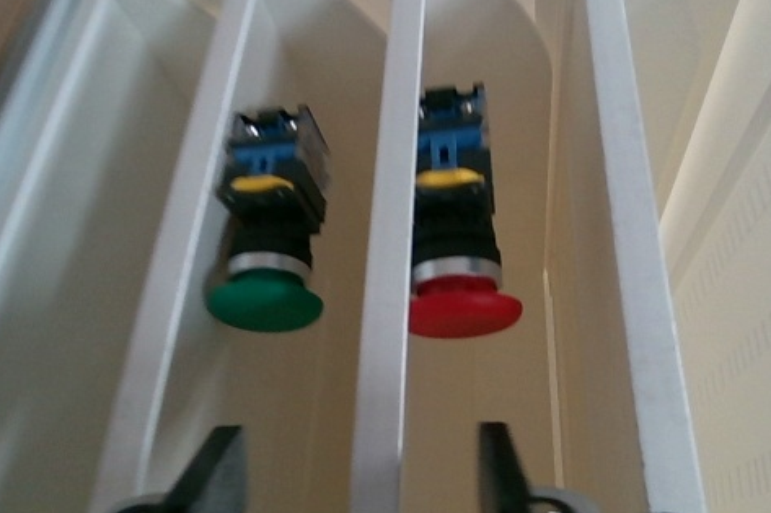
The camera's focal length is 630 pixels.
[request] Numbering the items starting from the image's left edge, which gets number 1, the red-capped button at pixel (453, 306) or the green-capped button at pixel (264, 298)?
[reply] The green-capped button.
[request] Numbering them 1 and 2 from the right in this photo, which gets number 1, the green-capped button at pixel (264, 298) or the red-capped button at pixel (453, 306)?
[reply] The red-capped button.
